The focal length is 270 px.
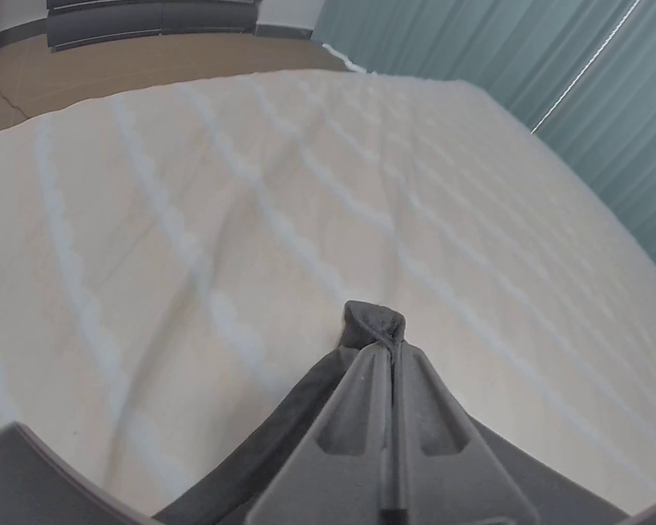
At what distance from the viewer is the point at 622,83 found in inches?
22.20

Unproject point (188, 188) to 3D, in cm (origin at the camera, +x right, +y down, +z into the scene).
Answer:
(-11.5, -5.5, 20.8)

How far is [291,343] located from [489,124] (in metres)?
0.77

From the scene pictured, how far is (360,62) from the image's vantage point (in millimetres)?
1573

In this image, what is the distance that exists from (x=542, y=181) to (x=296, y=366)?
684 mm

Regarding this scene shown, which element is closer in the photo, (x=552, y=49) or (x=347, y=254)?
(x=347, y=254)

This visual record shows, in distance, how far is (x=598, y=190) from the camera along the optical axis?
887 millimetres

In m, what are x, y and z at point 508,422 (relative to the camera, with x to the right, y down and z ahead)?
(0.138, 0.140, 0.179)

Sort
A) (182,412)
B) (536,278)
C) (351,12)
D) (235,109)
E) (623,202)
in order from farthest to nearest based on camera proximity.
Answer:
(351,12) → (623,202) → (536,278) → (235,109) → (182,412)

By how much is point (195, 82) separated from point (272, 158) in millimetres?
145

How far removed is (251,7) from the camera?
124.2 centimetres

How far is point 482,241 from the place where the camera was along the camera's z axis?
29.3 cm

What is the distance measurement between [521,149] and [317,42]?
189.4 cm

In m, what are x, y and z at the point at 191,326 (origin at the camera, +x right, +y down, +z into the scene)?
(-0.082, 0.039, 0.160)

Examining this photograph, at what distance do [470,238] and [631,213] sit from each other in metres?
1.43

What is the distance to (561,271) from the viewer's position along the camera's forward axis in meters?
0.32

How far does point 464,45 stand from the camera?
1036 millimetres

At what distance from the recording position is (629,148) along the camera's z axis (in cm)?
67.8

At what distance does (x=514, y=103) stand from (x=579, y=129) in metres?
0.37

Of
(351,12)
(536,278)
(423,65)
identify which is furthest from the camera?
(351,12)

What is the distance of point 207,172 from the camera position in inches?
8.74

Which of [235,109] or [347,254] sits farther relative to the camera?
[235,109]

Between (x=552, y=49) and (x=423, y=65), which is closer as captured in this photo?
(x=552, y=49)
